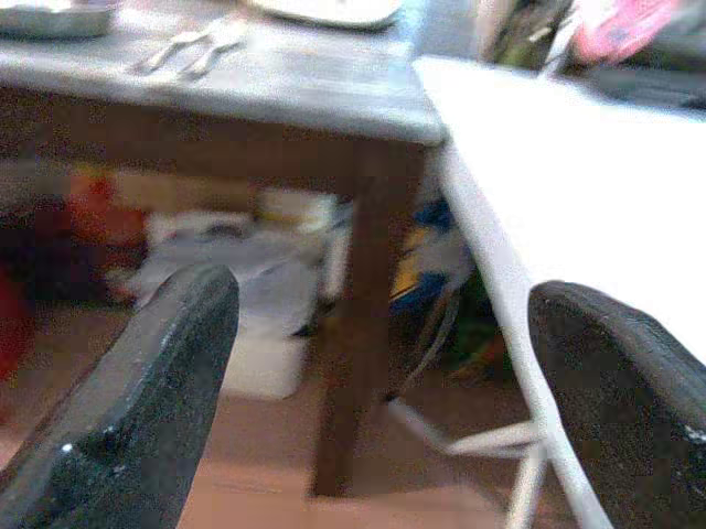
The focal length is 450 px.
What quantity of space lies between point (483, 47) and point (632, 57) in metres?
0.435

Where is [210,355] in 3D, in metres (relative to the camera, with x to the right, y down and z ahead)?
(-0.027, 0.017, 0.082)

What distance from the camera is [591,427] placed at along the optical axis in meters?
0.079

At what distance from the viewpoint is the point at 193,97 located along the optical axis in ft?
1.189

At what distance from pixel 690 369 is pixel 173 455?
7.8 cm

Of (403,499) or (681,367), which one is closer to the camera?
(681,367)

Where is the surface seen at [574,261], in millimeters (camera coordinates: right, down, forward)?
(108, -1, 222)

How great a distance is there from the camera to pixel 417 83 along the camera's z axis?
484 millimetres

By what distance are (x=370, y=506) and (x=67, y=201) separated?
0.894 m

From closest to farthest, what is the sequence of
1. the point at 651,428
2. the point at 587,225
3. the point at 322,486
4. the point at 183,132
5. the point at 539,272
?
1. the point at 651,428
2. the point at 539,272
3. the point at 587,225
4. the point at 183,132
5. the point at 322,486

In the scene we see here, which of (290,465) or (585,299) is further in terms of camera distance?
(290,465)

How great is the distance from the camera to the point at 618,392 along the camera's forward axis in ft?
0.234

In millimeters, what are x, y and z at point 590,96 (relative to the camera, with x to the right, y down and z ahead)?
(304, -219, 580)

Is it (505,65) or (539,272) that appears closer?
(539,272)

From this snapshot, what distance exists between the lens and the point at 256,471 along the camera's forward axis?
2.770ft

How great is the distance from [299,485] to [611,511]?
0.863 metres

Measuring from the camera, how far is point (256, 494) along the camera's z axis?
814 millimetres

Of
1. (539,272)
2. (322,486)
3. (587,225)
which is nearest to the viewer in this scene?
(539,272)

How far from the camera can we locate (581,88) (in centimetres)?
61.2

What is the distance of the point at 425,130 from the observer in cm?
37.7

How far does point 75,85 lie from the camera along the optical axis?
1.171ft

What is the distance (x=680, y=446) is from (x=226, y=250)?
92.3 cm

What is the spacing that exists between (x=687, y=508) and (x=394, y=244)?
413 millimetres
